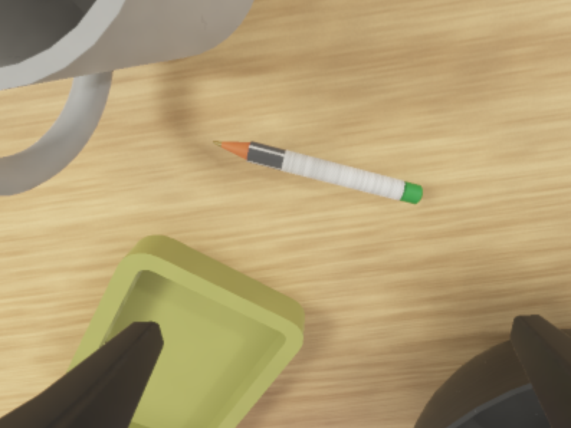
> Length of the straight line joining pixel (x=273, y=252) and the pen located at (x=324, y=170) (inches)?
I get 1.9 in.
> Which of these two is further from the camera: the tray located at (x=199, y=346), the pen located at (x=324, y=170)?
The tray, I'd say.
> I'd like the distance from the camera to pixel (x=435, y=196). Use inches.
Looks like 6.2 in.
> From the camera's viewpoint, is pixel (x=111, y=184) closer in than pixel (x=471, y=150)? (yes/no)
no
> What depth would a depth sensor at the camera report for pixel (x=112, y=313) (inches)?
Depth: 7.1 in.
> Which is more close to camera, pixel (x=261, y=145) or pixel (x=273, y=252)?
The closer one is pixel (x=261, y=145).
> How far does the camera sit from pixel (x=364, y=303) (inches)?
7.3 in, roughly.
